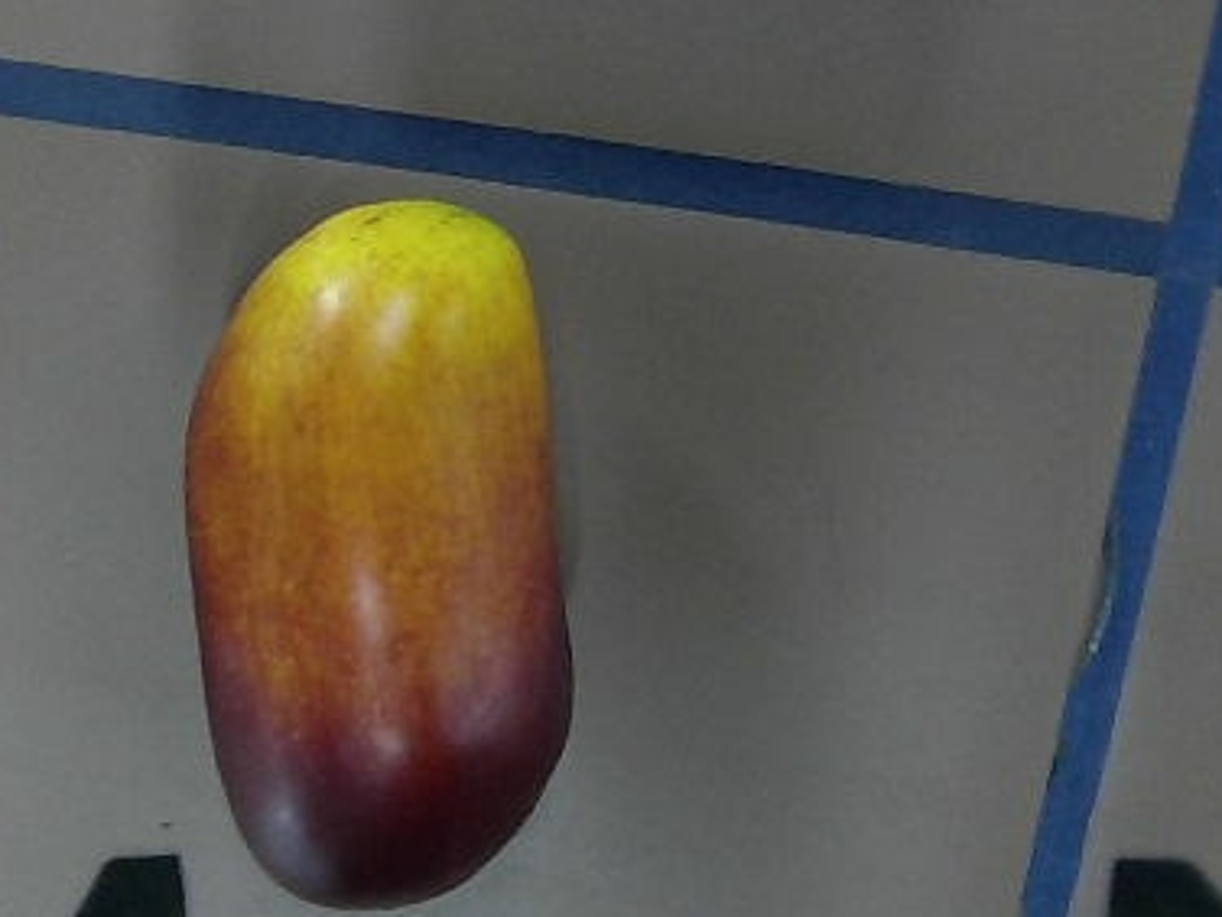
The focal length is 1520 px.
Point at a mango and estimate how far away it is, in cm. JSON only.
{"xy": [368, 453], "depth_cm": 23.8}
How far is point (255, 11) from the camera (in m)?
0.275
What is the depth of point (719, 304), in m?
0.286
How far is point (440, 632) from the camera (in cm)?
24.0
